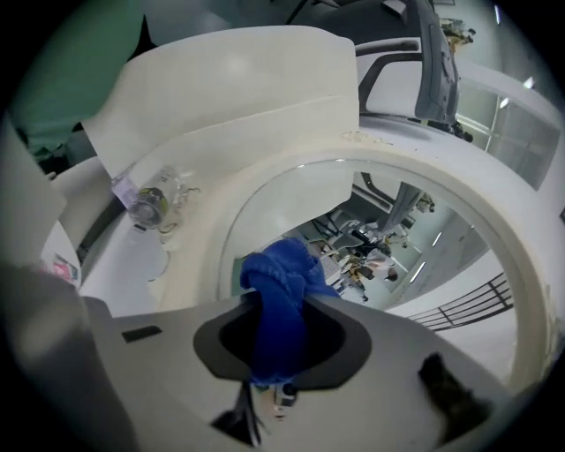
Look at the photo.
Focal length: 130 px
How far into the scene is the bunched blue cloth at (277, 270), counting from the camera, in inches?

3.7 inches

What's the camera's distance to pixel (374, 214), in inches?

34.7 inches

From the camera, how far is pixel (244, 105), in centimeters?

25.6 centimeters

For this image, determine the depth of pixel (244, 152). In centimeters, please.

31.9 centimeters

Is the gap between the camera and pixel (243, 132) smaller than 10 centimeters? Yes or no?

no

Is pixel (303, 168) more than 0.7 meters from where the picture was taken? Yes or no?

no

